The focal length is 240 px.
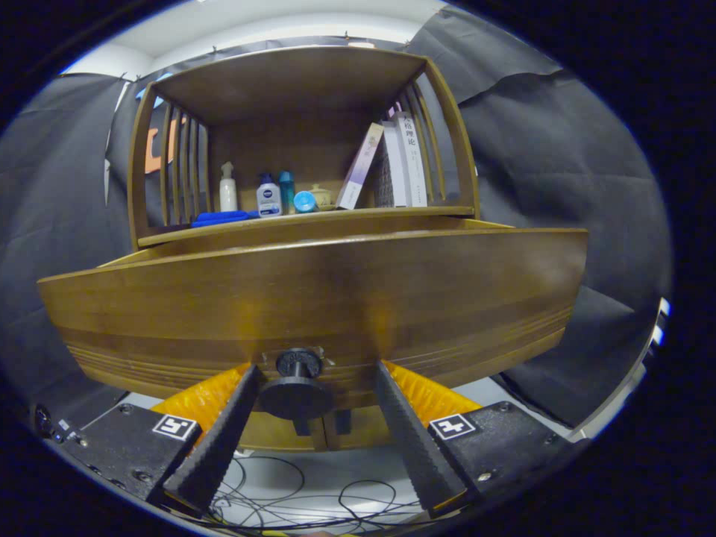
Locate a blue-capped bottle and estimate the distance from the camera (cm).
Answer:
(268, 198), 54.7 cm

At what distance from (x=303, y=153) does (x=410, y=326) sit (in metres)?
0.629

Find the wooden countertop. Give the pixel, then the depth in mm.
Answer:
(403, 212), 322 mm

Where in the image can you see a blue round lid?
[304,201]

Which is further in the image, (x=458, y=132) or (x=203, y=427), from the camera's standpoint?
(x=458, y=132)

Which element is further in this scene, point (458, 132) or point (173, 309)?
point (458, 132)

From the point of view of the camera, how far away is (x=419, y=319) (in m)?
0.142

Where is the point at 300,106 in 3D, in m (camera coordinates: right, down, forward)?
(-0.132, -0.517, 0.500)

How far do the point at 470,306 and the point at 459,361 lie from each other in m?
0.056

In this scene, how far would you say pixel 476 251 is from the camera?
134 millimetres

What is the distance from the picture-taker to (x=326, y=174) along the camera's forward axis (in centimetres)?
61.2

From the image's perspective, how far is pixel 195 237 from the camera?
0.294 m

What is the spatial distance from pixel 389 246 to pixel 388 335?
63mm

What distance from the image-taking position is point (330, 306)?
0.421ft

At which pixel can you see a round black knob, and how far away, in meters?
(297, 394), 0.103 meters

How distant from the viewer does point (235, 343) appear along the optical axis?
125mm

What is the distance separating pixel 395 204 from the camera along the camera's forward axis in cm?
48.2

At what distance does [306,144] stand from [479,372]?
2.276 feet

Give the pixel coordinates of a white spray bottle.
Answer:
(227,190)

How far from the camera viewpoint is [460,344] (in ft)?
0.515

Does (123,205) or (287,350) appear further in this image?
(123,205)

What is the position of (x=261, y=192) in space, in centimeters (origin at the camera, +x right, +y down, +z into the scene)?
(-23.5, -22.1, 54.0)
